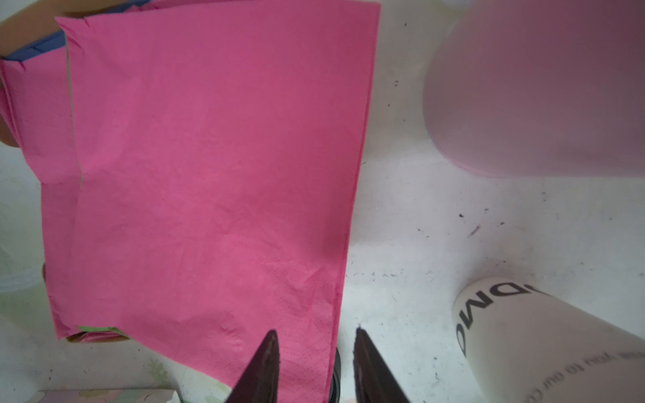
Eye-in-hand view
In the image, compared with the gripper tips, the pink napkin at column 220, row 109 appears higher.
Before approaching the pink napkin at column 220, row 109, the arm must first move 0.063 meters left and 0.077 meters up.
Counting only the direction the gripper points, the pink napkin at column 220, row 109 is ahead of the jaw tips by 0.094 meters.
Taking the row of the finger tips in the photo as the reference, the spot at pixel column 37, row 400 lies below it.
